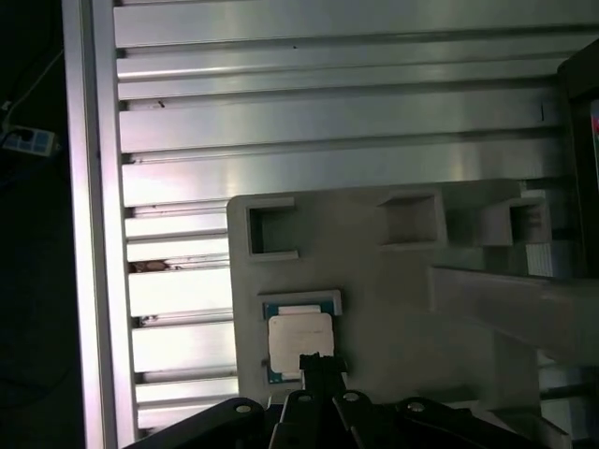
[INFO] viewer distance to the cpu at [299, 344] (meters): 0.247
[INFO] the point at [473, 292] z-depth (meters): 0.208
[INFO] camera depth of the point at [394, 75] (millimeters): 279
